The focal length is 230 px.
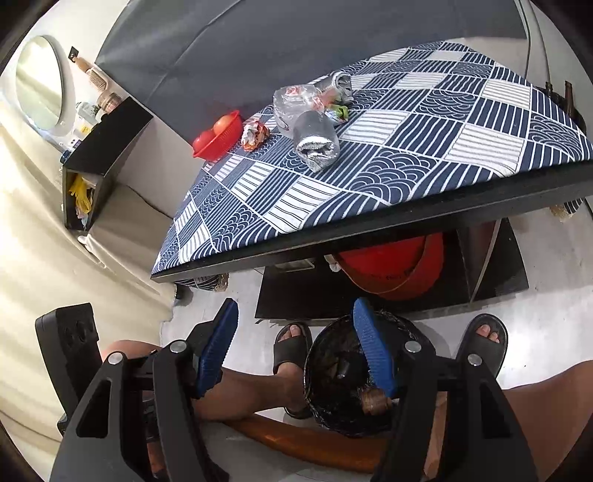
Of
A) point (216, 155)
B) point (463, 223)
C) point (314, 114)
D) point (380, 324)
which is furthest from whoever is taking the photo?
point (216, 155)

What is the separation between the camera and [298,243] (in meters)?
0.225

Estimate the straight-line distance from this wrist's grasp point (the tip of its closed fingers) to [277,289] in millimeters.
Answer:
579

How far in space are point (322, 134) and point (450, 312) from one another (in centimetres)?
47.2

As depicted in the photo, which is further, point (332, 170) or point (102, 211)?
point (102, 211)

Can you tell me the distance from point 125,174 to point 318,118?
107.6 centimetres

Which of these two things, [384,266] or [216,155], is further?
[216,155]

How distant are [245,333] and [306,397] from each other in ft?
1.465

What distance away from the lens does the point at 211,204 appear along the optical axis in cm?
41.3

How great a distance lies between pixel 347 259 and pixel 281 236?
0.654 ft

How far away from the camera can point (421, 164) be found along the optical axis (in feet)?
0.593

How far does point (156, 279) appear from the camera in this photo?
1.436 feet

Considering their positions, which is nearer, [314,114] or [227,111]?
[314,114]

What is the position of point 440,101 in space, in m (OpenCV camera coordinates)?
(0.189, -0.187, 0.202)

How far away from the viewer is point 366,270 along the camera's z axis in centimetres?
38.1

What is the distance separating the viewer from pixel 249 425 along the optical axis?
11.68 inches

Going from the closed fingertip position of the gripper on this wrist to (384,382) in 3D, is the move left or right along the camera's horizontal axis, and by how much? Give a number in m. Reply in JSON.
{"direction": "right", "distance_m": 0.033}

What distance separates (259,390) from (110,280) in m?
1.002

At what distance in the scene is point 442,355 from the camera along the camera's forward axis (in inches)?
15.37

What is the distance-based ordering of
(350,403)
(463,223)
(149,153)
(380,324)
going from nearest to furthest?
1. (380,324)
2. (463,223)
3. (350,403)
4. (149,153)

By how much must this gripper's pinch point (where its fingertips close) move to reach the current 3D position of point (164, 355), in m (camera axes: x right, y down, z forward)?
(-0.049, 0.004, -0.062)

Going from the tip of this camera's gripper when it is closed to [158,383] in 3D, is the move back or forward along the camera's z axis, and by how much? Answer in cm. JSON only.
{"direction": "back", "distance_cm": 7.4}

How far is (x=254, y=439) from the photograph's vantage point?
10.01 inches

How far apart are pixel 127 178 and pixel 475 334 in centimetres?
143.6

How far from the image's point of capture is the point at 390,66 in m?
0.326

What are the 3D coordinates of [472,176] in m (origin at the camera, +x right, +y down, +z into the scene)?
(0.145, -0.057, 0.136)

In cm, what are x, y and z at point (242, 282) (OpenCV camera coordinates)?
(-20.8, 14.6, 90.2)
